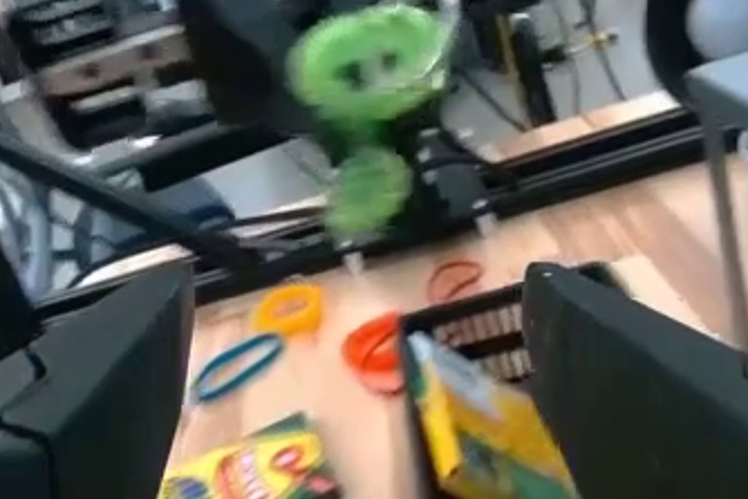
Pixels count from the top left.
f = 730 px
> How far am I from the Crayola crayon pack at (236, 495), measured at the fingertips? I need it in metres. Round it. Return JSON.
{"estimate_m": 0.30}
